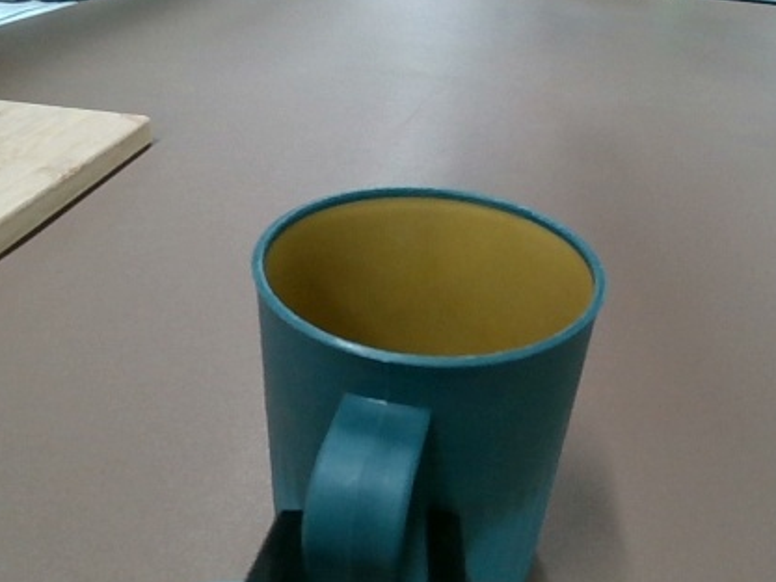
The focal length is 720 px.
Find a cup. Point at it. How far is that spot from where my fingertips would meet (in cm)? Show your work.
Where the fingertips would meet: at (366, 551), depth ≈ 16.4 cm
Cup: at (428, 317), depth ≈ 21.2 cm
Forward = object depth − fingertip depth = 21.2 − 16.4 = 4.8 cm
Right of the fingertips ≈ 1.5 cm
Down from the fingertips ≈ -5.1 cm
Total distance = √(forward² + right² + down²) = √(4.8² + 1.5² + (-5.1)²) = 7.2 cm
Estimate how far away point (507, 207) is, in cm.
19.5
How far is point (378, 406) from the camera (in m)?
0.141
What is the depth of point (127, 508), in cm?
21.4
